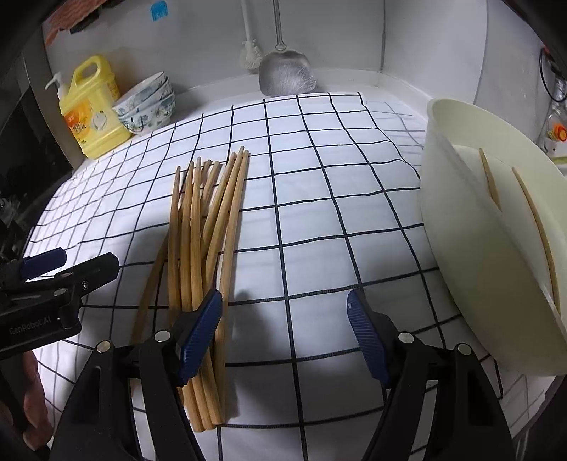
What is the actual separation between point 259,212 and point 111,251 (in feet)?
0.512

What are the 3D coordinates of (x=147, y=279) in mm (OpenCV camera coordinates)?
(-108, 30, 145)

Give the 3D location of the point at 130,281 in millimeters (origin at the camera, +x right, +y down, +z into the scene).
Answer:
(-128, 33, 146)

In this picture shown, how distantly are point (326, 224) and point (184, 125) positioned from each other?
0.267 meters

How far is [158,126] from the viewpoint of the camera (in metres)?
0.305

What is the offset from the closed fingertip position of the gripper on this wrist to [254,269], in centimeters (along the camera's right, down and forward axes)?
(-2.1, -1.8, 1.5)

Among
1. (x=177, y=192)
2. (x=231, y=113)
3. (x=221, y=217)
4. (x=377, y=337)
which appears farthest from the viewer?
(x=231, y=113)

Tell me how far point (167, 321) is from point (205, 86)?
432mm

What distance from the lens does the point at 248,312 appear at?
0.419 feet

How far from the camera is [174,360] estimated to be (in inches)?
2.56

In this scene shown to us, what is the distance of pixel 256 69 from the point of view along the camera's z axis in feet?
1.059

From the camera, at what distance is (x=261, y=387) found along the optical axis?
0.331ft

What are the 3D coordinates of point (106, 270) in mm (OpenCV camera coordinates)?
(-115, 18, 106)

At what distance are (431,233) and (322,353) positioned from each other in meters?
0.107

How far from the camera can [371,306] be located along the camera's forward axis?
122 mm

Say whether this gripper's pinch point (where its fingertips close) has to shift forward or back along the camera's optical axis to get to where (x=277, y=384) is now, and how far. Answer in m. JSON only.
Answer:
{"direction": "back", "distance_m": 0.028}

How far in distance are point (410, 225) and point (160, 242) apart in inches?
8.14

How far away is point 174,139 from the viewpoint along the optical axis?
26.1 cm

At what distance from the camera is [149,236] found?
17.0 cm

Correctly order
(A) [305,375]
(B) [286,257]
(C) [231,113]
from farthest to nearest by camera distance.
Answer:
(C) [231,113] → (B) [286,257] → (A) [305,375]

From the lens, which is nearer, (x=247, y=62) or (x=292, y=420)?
(x=292, y=420)

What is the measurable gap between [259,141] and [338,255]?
0.168m

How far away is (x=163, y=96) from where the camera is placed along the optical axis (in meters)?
0.271

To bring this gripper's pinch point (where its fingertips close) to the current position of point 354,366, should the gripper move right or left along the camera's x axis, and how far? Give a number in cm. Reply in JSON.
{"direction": "right", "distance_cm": 3.8}

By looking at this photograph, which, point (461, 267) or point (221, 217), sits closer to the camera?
point (461, 267)

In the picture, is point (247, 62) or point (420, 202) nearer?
point (420, 202)

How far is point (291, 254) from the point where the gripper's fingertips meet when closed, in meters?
0.034
